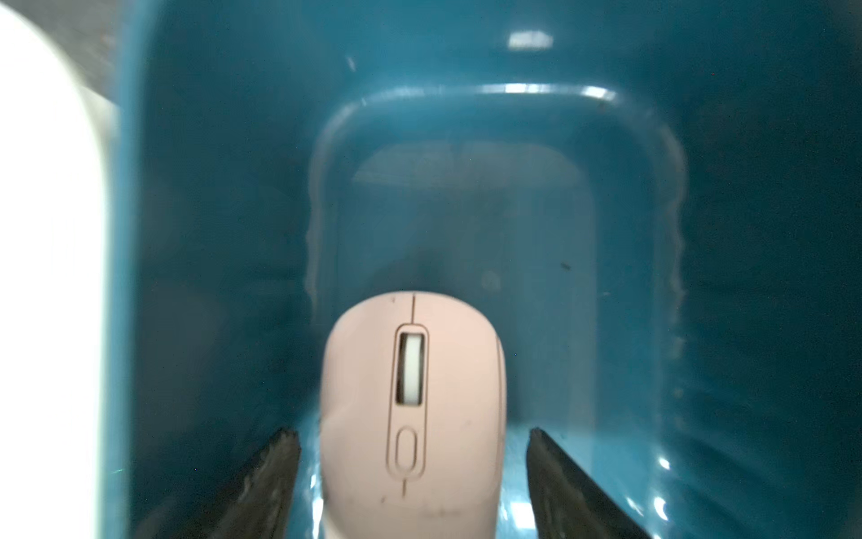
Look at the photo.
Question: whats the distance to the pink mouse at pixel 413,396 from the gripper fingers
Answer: ~0.7 in

